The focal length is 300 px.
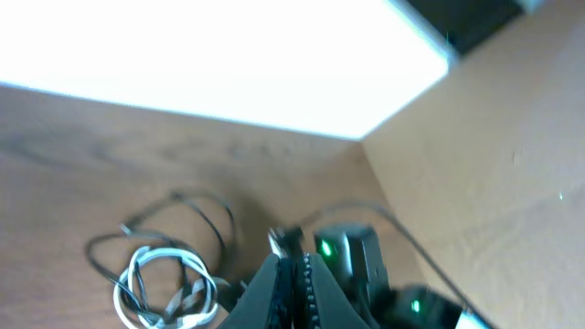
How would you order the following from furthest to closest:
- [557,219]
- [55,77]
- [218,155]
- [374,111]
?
[374,111] > [557,219] > [218,155] > [55,77]

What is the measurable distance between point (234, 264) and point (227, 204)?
11.1cm

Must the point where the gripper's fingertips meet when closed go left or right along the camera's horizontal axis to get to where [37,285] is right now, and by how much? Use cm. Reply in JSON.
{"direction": "left", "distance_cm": 28.5}

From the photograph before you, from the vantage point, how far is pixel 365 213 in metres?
0.851

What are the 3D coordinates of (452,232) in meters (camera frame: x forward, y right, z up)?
(0.834, 0.444, -0.191)

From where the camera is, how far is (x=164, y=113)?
56.1cm

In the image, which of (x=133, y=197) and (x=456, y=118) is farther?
(x=456, y=118)

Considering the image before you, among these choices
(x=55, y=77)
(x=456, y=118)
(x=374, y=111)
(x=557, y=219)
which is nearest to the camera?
(x=55, y=77)

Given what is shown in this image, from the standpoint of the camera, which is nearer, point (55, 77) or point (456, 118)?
point (55, 77)

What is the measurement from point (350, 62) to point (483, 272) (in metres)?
0.644

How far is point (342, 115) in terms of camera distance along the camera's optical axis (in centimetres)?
87.0

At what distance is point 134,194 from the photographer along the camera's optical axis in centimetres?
44.9

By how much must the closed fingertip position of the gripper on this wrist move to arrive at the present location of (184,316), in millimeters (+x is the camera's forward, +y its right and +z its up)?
(311, -152, -175)

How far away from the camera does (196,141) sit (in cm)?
57.8

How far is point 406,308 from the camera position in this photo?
29.2 centimetres

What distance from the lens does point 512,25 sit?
74.2 cm

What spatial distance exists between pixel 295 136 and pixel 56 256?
1.890 feet

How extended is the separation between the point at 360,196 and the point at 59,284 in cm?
71.2

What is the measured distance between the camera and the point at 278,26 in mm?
501

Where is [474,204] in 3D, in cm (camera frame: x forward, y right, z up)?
(79.2, 48.4, -10.6)

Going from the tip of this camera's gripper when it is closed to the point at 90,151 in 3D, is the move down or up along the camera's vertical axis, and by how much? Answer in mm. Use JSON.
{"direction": "up", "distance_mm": 54}

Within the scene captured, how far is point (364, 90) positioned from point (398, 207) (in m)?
0.401

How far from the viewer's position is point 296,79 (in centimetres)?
63.9

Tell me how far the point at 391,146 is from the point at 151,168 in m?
0.739

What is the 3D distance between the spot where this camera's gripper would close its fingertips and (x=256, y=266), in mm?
459

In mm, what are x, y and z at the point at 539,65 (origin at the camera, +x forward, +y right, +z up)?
(699, 583, 237)

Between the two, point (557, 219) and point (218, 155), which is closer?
point (218, 155)
